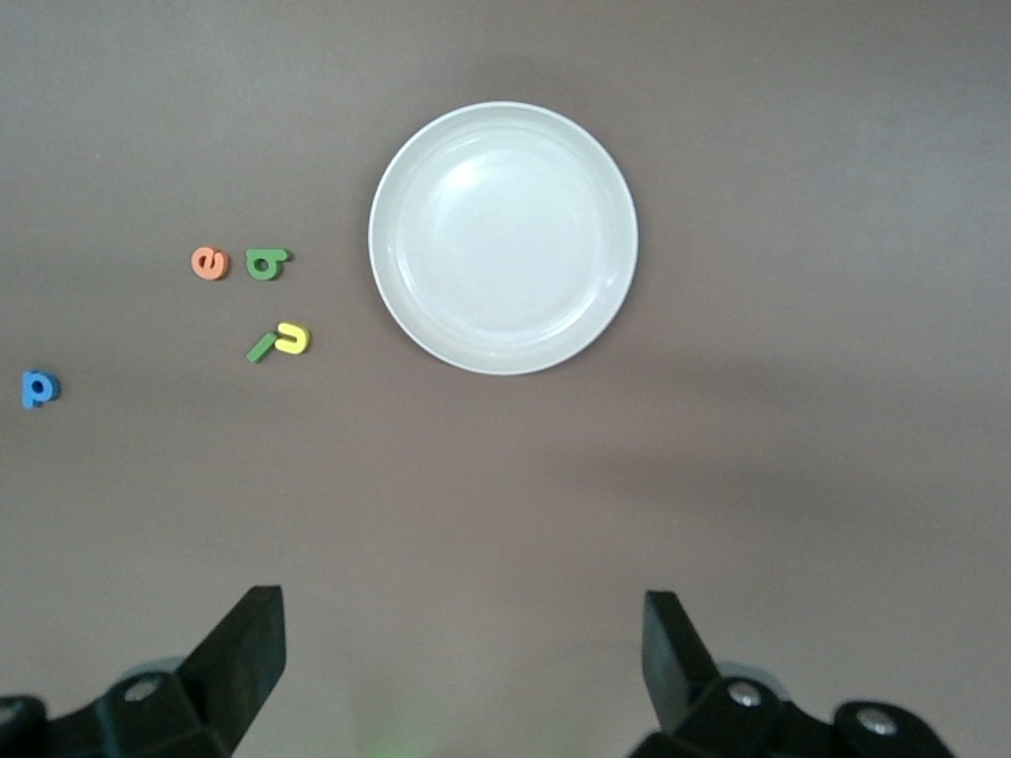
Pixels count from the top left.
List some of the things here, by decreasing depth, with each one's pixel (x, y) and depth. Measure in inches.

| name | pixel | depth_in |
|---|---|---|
| blue letter | [38, 387] | 20.4 |
| orange letter | [210, 264] | 18.9 |
| white plate | [504, 236] | 18.5 |

